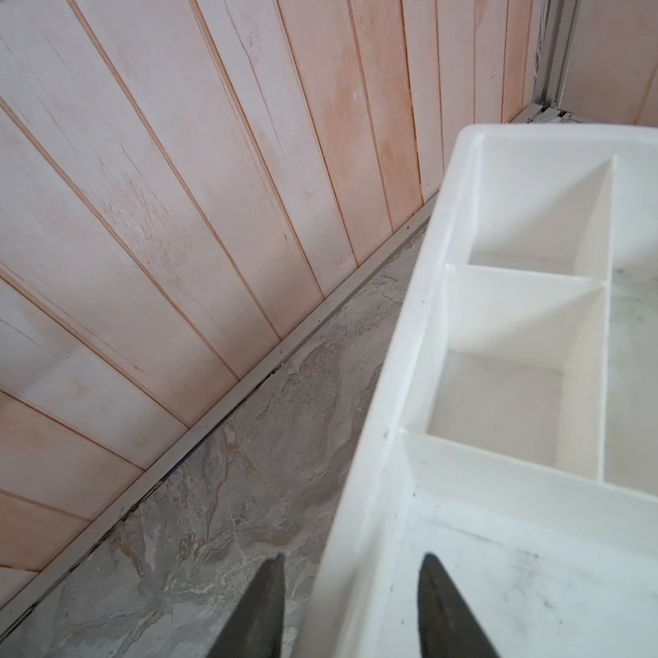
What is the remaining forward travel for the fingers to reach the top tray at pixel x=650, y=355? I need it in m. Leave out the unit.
0.083
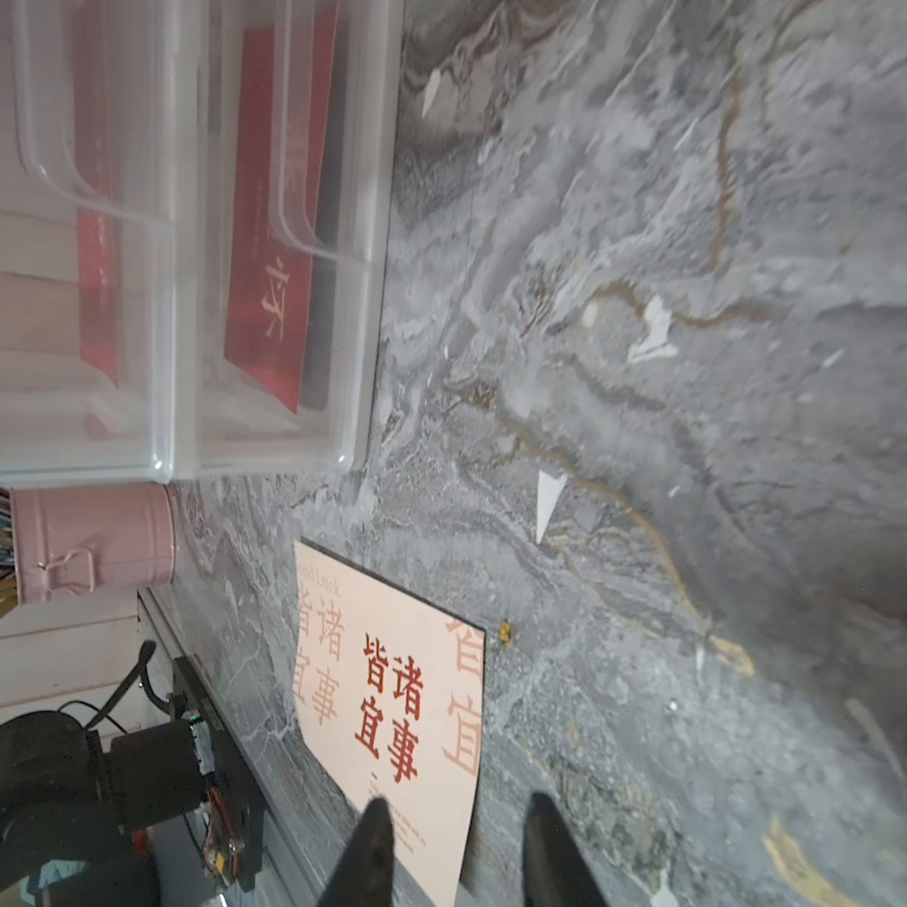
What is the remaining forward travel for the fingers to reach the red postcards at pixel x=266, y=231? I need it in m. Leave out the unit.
0.152
